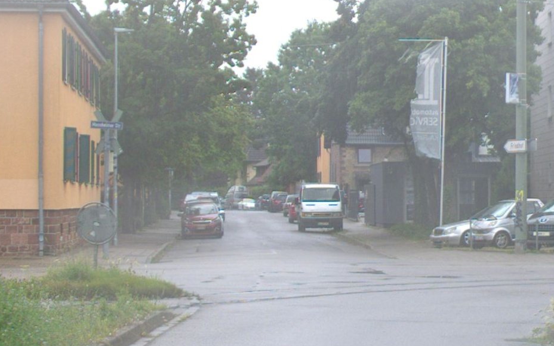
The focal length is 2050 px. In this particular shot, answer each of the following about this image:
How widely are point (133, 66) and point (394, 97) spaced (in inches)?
415

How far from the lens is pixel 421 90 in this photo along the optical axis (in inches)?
2841

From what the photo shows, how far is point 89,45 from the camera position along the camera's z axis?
5831cm

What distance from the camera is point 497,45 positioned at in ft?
232

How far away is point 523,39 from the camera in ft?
233

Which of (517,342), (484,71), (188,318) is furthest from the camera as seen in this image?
(484,71)

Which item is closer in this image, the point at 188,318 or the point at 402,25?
the point at 188,318

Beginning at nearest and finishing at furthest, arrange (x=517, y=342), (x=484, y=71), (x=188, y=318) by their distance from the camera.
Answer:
(x=517, y=342), (x=188, y=318), (x=484, y=71)

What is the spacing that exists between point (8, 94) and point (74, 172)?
2.70 metres

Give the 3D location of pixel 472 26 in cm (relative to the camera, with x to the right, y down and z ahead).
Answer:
(677, -505, 7083)

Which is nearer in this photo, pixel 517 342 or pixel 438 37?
pixel 517 342

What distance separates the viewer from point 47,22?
55.1 m

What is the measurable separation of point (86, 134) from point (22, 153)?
2.83m

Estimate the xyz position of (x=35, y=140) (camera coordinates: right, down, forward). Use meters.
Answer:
(-6.44, -0.87, 55.04)

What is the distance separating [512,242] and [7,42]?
17016 mm

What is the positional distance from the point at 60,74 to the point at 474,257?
40.1ft

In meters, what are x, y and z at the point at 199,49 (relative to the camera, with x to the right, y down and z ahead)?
(-3.04, -4.80, 80.20)

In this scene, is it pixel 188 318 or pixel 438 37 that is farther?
pixel 438 37

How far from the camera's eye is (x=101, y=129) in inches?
2556

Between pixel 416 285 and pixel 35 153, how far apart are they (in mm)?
22035

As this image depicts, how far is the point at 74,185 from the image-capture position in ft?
181

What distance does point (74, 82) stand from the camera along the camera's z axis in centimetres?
5507

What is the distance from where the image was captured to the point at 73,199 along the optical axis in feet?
181
